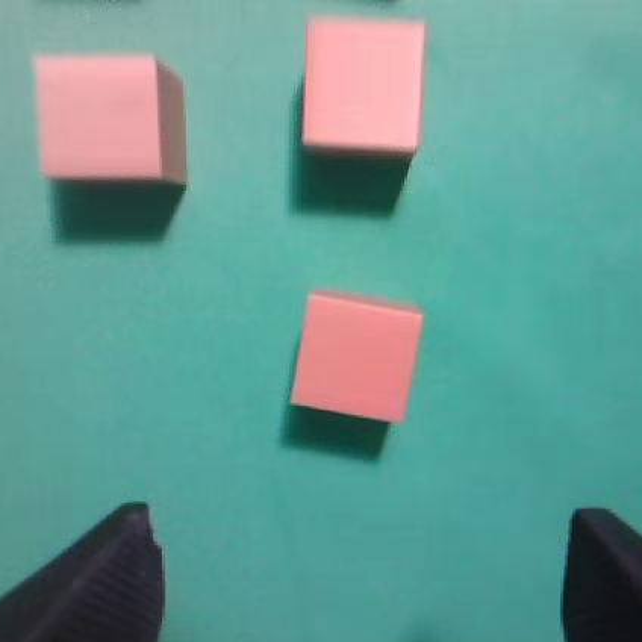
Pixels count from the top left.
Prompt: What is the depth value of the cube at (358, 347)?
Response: 0.191 m.

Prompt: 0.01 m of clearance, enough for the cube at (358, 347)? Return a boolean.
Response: false

